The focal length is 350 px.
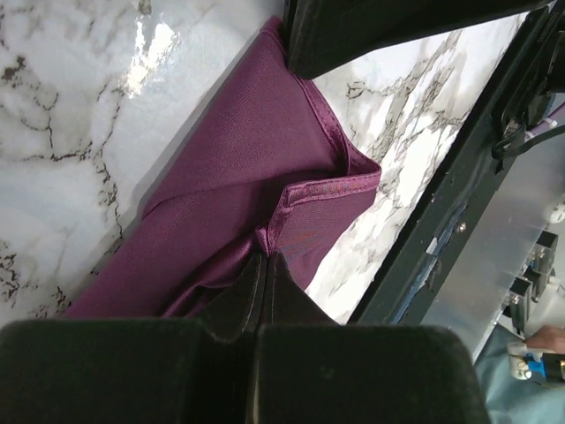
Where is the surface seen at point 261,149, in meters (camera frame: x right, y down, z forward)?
(-0.009, -0.025, 0.130)

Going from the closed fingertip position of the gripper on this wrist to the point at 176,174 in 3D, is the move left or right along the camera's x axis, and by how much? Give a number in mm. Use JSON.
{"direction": "left", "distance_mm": 30}

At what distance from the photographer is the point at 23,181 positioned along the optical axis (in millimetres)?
90

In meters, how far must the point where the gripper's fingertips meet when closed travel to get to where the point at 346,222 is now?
0.041

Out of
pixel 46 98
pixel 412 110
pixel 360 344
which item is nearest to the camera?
pixel 360 344

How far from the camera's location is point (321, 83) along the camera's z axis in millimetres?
150

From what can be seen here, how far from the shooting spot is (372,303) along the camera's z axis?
0.885 ft

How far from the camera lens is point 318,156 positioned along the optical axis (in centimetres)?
15.2

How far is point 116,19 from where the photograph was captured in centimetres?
9.2

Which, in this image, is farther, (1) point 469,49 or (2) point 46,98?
(1) point 469,49

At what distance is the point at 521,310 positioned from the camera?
75.8 centimetres

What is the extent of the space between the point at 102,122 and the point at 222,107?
38 mm

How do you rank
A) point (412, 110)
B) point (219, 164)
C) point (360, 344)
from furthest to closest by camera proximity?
point (412, 110) → point (219, 164) → point (360, 344)

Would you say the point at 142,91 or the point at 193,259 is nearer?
the point at 142,91

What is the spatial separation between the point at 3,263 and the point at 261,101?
0.093 m

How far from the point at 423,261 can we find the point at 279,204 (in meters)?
0.217

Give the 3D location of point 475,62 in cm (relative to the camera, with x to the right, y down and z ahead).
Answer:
(13.5, -10.9, 24.2)

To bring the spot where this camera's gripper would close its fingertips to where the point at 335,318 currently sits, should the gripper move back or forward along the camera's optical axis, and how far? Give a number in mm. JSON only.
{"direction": "forward", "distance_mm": 85}

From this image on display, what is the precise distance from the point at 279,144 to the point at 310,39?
4.2cm

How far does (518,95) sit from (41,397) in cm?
37.3

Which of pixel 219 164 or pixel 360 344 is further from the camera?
pixel 219 164

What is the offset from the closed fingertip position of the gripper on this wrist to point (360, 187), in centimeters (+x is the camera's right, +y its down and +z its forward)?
(4.0, -3.1, 0.2)

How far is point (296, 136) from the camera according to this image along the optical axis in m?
0.140

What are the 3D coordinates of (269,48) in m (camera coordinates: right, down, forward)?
(-0.005, -0.059, 0.122)

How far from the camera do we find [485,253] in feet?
1.455

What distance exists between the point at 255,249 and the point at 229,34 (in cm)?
7.9

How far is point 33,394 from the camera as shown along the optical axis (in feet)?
0.096
